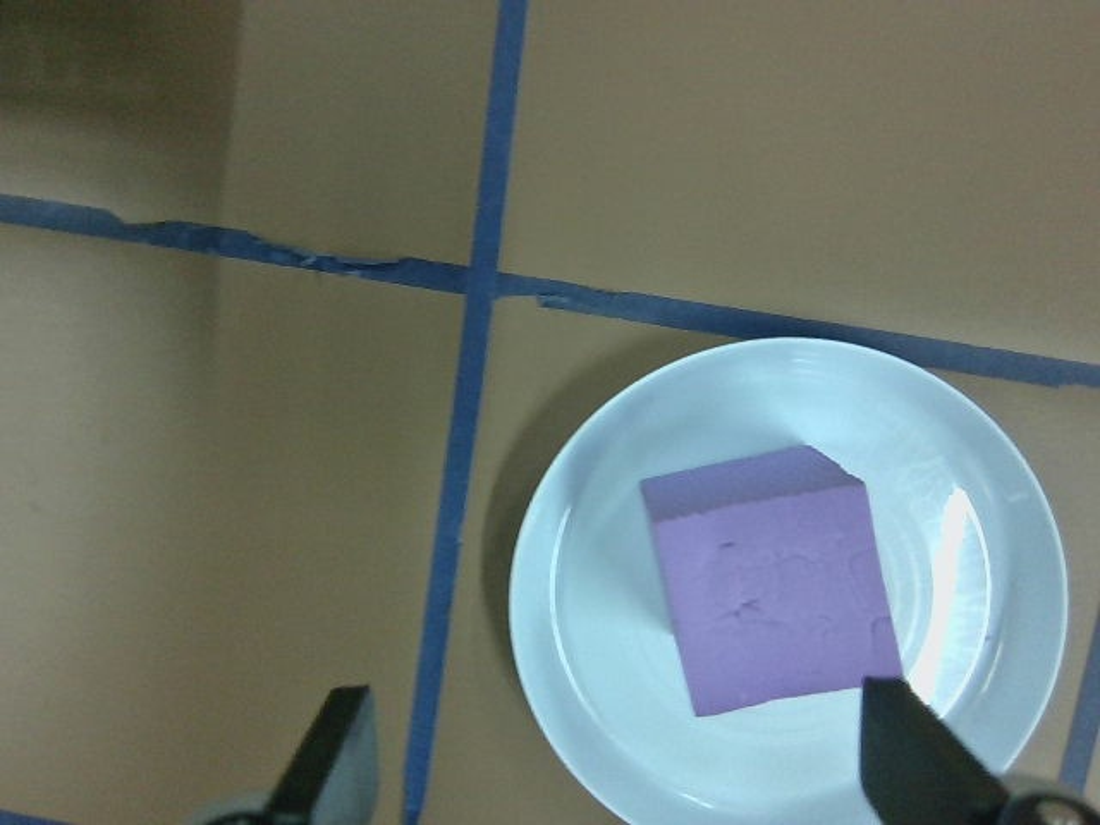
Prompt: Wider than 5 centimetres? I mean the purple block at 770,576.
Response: yes

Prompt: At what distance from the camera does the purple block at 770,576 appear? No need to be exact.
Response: roughly 23 centimetres

